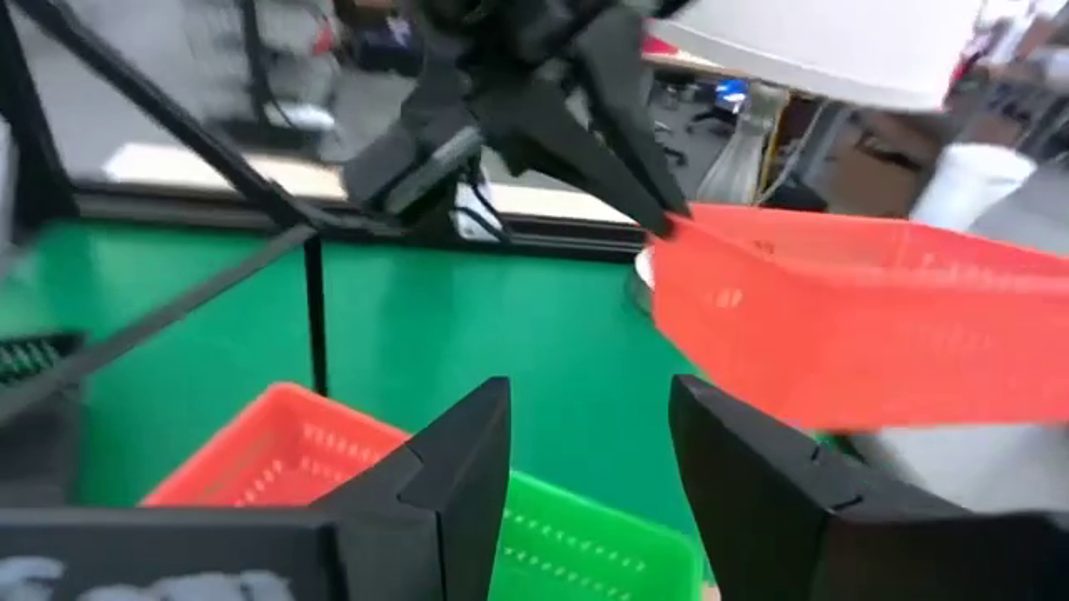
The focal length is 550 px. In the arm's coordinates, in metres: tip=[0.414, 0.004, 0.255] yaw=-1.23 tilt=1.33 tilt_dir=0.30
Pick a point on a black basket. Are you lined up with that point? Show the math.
Black basket: pixel (39, 433)
Going straight down, the gripper lands: below the image
Error right in the image: about -0.288 m
Error up in the image: about 0.153 m
Image right, in the arm's axes = (cos(yaw), sin(yaw)) = (cos(-1.23), sin(-1.23)) = (0.334, -0.942)
Image up, in the arm's axes = (-sin(yaw), cos(yaw)) = (0.942, 0.334)
Move = error right * image right + error up * image up = -0.288 * (0.334, -0.942) + 0.153 * (0.942, 0.334) = (0.048, 0.322) m
New position = tip + move = (0.414, 0.004) + (0.048, 0.322) = (0.462, 0.326) m
Distance to move = sqrt(0.048^2 + 0.322^2) = 0.326 m
Lined up (within 0.02 m)? 0.326 >= 0.02, so no
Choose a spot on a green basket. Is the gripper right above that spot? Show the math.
Green basket: pixel (580, 551)
Going straight down, the gripper lands: below the image
Error right in the image: about 0.037 m
Error up in the image: about 0.069 m
Image right, in the arm's axes = (cos(yaw), sin(yaw)) = (cos(-1.23), sin(-1.23)) = (0.334, -0.942)
Image up, in the arm's axes = (-sin(yaw), cos(yaw)) = (0.942, 0.334)
Move = error right * image right + error up * image up = 0.037 * (0.334, -0.942) + 0.069 * (0.942, 0.334) = (0.077, -0.012) m
New position = tip + move = (0.414, 0.004) + (0.077, -0.012) = (0.491, -0.008) m
Distance to move = sqrt(0.077^2 + (-0.012)^2) = 0.078 m
Lined up (within 0.02 m)? 0.078 >= 0.02, so no
